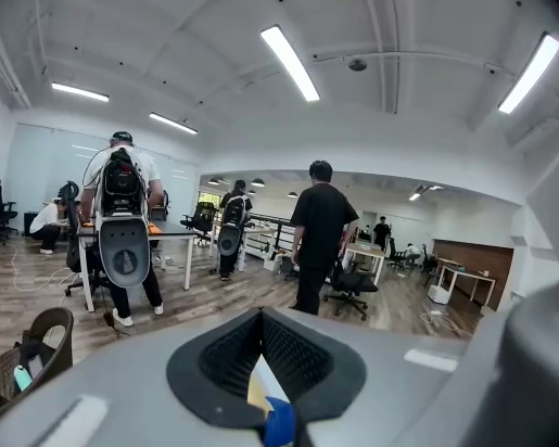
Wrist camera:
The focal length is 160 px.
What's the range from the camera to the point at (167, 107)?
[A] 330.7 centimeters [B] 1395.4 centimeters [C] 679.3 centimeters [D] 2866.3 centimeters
[A] 330.7 centimeters
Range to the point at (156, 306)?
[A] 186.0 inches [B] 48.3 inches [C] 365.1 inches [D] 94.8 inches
[B] 48.3 inches
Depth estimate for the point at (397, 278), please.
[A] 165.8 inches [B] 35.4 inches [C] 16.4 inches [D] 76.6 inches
[A] 165.8 inches
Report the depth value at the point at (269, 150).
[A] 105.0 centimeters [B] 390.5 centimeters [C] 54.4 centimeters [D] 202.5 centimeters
[B] 390.5 centimeters
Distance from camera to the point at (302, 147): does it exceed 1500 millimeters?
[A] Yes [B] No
[A] Yes
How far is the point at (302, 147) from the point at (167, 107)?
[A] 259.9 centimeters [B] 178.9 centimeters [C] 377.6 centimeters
[C] 377.6 centimeters
